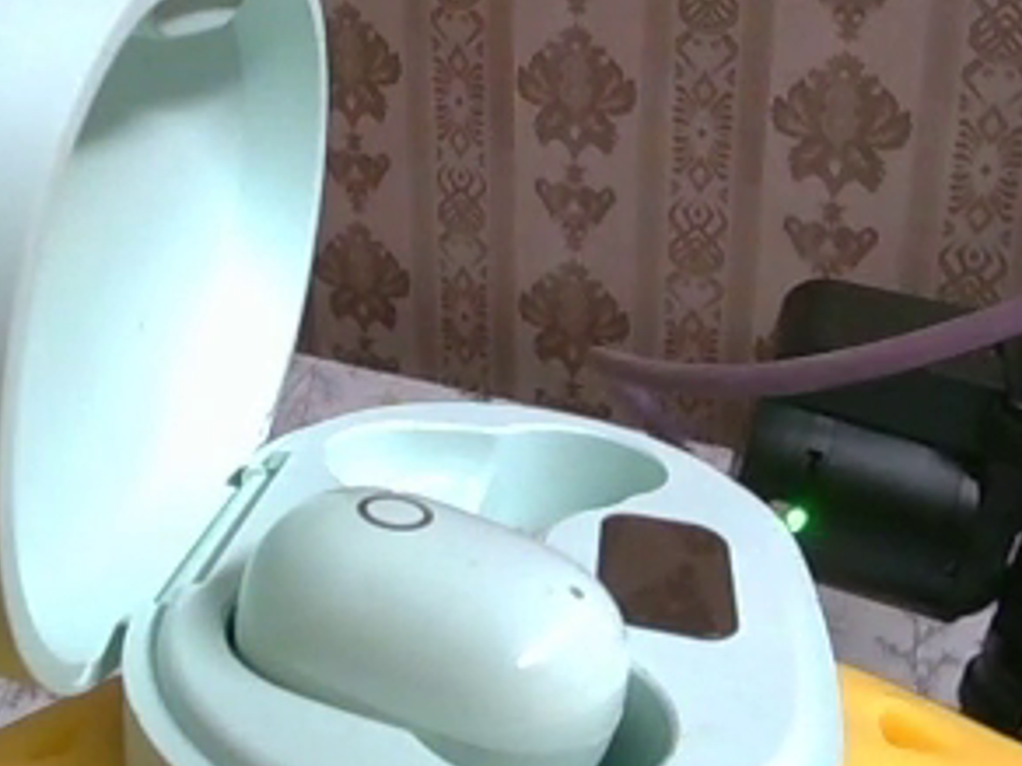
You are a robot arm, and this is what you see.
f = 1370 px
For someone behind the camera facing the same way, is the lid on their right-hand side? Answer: no
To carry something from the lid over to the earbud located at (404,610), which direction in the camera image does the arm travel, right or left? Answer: right
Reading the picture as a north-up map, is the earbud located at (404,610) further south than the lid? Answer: yes
